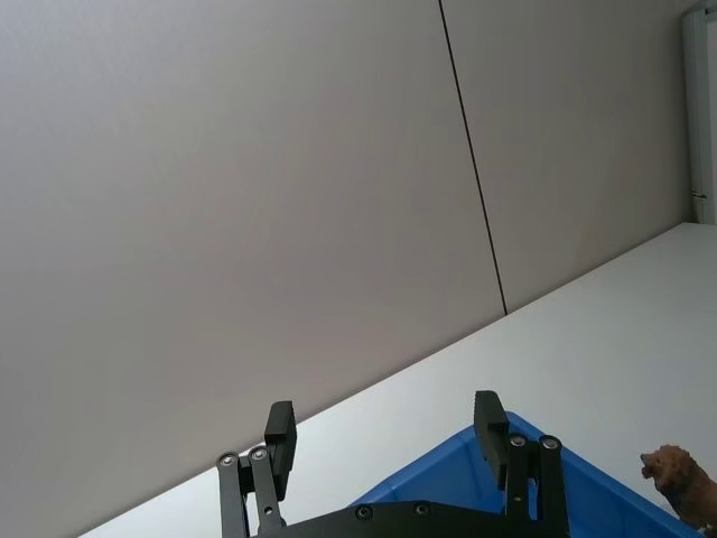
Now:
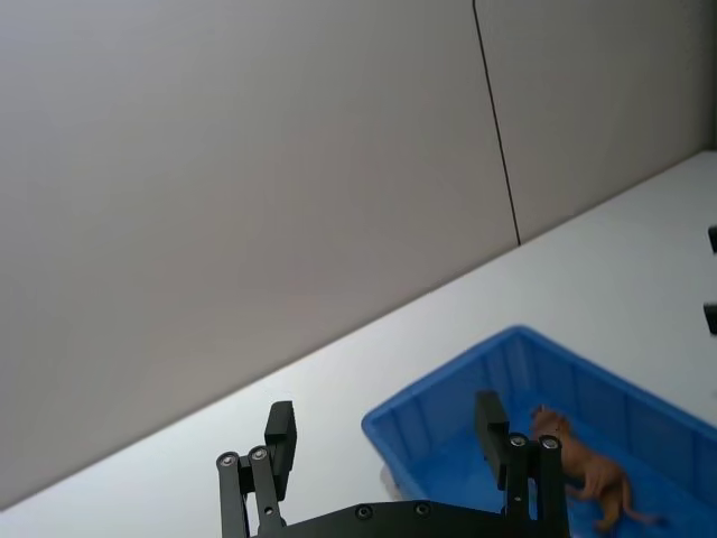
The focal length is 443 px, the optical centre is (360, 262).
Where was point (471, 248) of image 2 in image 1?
[457, 317]
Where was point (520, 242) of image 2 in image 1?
[507, 311]
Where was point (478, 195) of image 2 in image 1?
[465, 264]
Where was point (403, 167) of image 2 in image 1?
[390, 236]
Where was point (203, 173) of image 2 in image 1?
[185, 239]
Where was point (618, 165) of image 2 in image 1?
[602, 235]
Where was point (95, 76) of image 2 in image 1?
[82, 143]
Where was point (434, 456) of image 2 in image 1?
out of view
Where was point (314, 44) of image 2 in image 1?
[303, 116]
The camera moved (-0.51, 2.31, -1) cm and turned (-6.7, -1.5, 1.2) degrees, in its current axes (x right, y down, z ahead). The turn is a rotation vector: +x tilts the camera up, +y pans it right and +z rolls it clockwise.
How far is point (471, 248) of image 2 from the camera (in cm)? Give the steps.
In image 1: (457, 317)
Lens distortion: small
Corrected for the turn = (457, 317) rotated by (6.7, 1.5, -1.2) degrees = (469, 263)
Disparity in y = 263 - 248 = 15 px
Pixels from centre = 263 - 262 = 1 px
Depth = (focal length · move down - pixels from centre · move ahead) / disparity = (443 · 2.31 - 1 · (-1)) / 15 = (1023.33 - (-1)) / 15 = 1024.33 / 15 = 68.3 cm
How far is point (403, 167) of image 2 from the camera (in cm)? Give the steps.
In image 1: (390, 236)
Lens distortion: small
Corrected for the turn = (390, 236) rotated by (6.7, 1.5, -1.2) degrees = (401, 183)
Disparity in y = 183 - 167 = 16 px
Pixels from centre = 183 - 262 = -79 px
Depth = (focal length · move down - pixels from centre · move ahead) / disparity = (443 · 2.31 - (-79) · (-1)) / 16 = (1023.33 - 79) / 16 = 944.33 / 16 = 59.0 cm
